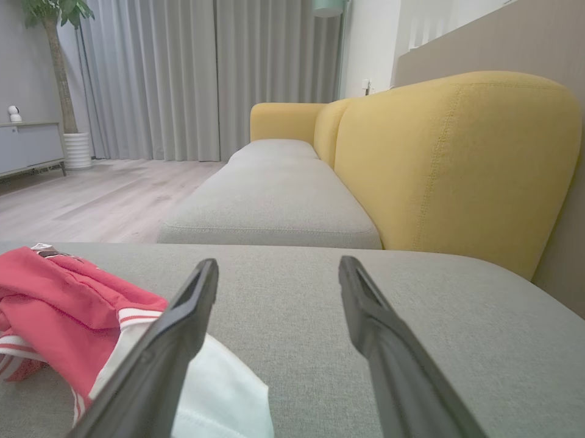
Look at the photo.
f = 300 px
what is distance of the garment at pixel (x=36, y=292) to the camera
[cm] around 23.0 centimetres
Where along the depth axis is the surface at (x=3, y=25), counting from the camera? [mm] around 2475 millimetres
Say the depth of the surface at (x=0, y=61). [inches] around 97.0 inches
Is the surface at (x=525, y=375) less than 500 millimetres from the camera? yes
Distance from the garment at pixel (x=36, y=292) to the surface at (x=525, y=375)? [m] around 0.433 metres
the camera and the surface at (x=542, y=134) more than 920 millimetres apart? no
